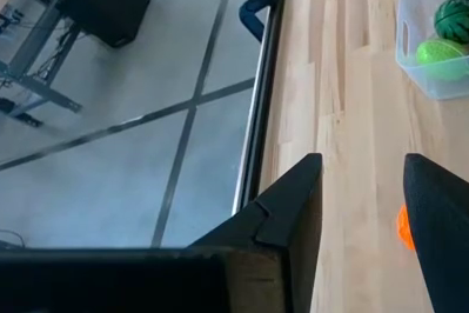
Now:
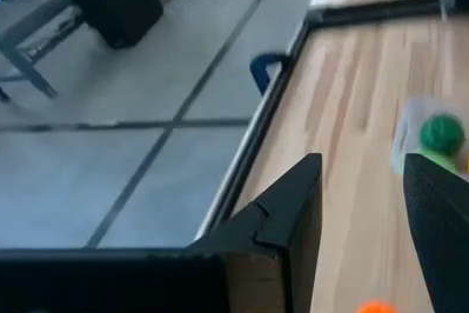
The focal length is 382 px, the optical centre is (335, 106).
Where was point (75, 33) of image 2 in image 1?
[75, 44]
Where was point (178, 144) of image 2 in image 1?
[205, 118]
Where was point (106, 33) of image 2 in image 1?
[104, 35]
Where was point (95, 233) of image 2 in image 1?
[158, 221]
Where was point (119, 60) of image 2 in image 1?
[125, 58]
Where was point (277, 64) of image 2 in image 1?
[266, 7]
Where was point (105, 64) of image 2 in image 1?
[113, 65]
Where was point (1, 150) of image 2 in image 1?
[52, 170]
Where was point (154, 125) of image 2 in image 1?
[178, 108]
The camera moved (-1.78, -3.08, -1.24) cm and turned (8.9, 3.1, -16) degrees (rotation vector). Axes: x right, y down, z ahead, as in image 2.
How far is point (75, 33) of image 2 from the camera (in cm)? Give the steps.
Same point in image 1: (75, 44)
Lens distortion: small
Without the rotation = (75, 44) rotated by (-8.9, -3.1, 16) degrees = (71, 29)
Disparity in x = 71 - 75 = -4 px, too small to triangulate
Depth by eye ≈ 380.6 cm
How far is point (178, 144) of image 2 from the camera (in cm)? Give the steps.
Same point in image 1: (205, 118)
Lens distortion: small
Without the rotation = (205, 118) rotated by (-8.9, -3.1, 16) degrees = (174, 138)
Disparity in y = 138 - 144 = -6 px, too small to triangulate
Depth by eye ≈ 212.8 cm
